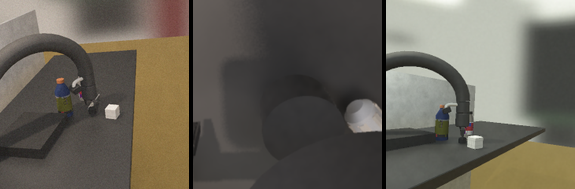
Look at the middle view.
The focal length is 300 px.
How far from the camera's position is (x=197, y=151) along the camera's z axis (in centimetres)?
14.8

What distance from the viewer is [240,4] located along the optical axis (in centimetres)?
12.0

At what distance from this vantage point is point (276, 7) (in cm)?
12.2

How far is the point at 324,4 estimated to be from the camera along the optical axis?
12.5 centimetres

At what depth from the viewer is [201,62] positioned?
0.128 m

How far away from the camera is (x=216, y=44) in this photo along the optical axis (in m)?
0.125

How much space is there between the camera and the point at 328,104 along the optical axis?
0.397ft

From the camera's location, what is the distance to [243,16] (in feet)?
0.400
